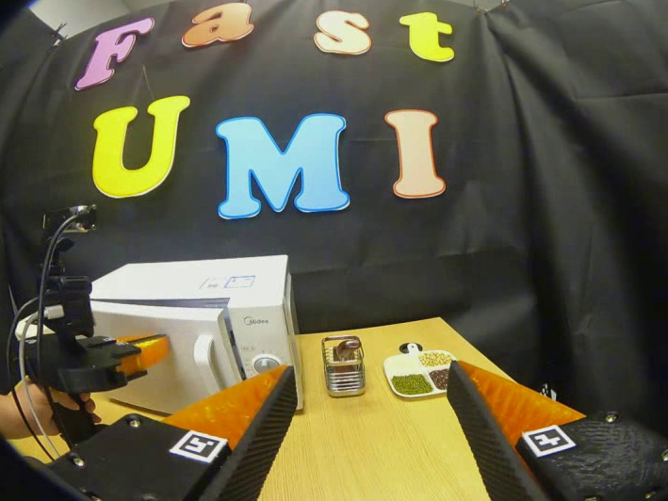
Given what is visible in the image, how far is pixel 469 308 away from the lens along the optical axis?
836 millimetres

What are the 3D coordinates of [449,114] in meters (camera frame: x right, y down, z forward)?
(0.344, -0.474, 0.786)

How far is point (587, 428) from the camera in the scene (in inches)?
2.04

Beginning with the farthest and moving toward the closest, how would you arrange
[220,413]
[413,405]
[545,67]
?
[545,67] → [413,405] → [220,413]

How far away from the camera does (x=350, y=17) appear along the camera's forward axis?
0.712m

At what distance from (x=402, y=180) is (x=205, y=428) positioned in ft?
2.626

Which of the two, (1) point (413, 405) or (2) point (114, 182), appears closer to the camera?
(1) point (413, 405)

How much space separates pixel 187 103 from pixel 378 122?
55.1 centimetres

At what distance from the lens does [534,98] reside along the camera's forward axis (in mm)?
646

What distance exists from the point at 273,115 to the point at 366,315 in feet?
2.204

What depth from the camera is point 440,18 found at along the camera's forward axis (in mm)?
737

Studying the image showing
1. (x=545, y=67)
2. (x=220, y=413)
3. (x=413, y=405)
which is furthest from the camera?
(x=545, y=67)

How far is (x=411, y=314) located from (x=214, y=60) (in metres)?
1.033

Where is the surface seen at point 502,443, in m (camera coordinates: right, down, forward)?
(0.051, 0.071, 0.066)

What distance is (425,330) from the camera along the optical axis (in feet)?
2.449

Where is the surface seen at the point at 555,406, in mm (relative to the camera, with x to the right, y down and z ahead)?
(83, 71, 79)

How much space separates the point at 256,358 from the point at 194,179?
0.553 m

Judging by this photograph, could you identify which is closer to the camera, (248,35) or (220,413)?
(220,413)

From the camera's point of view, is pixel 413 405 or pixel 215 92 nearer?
pixel 413 405

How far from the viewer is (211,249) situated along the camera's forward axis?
742 millimetres

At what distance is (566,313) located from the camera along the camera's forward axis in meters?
0.617

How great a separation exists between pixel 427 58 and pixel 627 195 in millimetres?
751

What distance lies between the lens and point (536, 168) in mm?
692
